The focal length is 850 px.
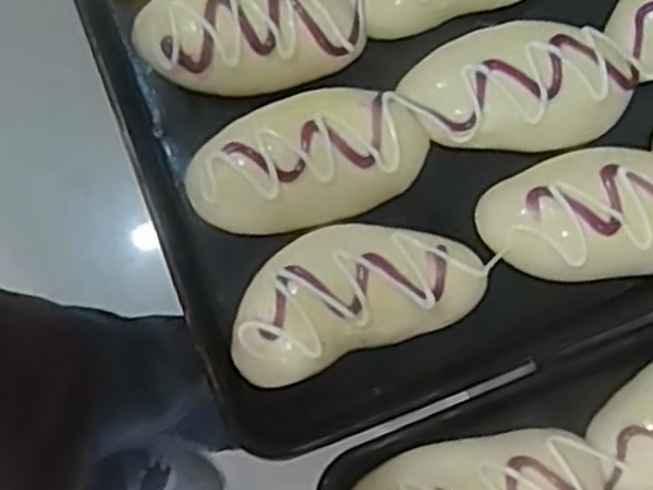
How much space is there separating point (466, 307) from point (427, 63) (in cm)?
15.0

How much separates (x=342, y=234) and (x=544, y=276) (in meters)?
0.12

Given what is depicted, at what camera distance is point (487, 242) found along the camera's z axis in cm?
50.1

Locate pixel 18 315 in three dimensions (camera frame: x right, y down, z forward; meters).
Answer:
(-0.231, 0.052, 0.652)

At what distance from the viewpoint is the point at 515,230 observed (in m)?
0.49

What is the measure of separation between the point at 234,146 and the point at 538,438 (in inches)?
9.39

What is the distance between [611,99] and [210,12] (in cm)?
24.4

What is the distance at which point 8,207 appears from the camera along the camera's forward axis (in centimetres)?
197.9

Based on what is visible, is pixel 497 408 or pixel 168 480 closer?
pixel 497 408

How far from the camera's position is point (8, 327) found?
2.036 ft

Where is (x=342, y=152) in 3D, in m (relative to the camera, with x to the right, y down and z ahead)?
(0.009, -0.054, 0.492)

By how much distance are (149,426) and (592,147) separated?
0.48 meters

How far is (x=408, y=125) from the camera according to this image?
1.650 ft

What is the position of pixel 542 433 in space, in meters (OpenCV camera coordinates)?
(0.120, 0.104, 0.472)

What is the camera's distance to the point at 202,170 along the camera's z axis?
49.9cm

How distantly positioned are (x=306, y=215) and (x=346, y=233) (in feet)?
0.09

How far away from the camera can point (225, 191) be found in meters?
0.49

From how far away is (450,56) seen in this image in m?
0.51

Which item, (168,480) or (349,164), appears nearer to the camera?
(349,164)

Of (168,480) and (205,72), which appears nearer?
(205,72)

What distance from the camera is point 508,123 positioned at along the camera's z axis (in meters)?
0.49
